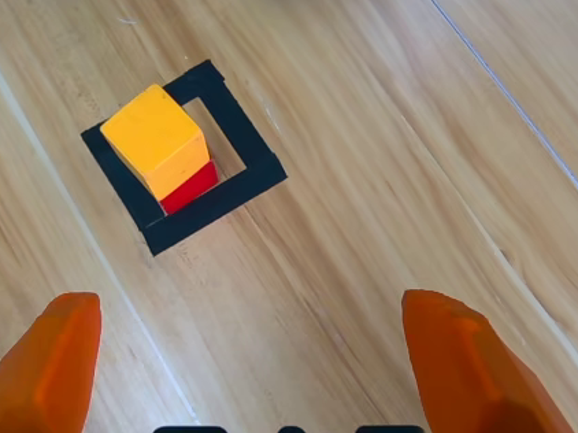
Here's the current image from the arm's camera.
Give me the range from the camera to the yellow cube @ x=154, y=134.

Somewhere near 27.7 centimetres.

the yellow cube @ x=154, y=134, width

Looks like 4.1 centimetres.

